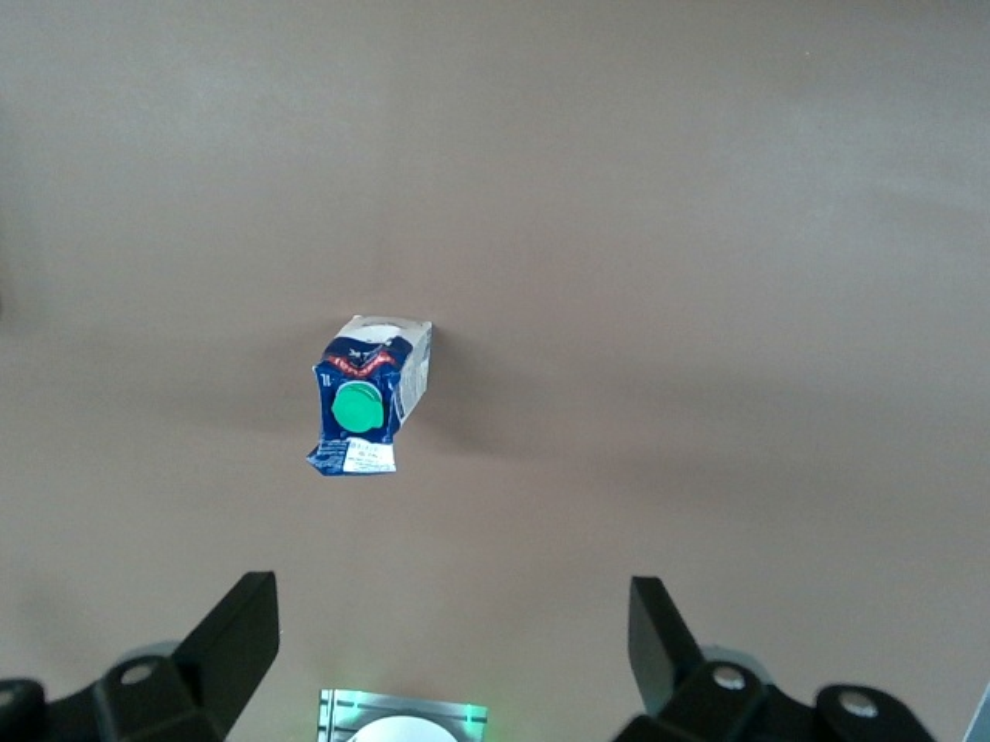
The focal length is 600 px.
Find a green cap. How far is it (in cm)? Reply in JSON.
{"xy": [359, 410], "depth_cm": 39.5}
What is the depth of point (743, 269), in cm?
56.1
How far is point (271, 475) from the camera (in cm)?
61.5
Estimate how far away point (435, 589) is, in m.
0.65
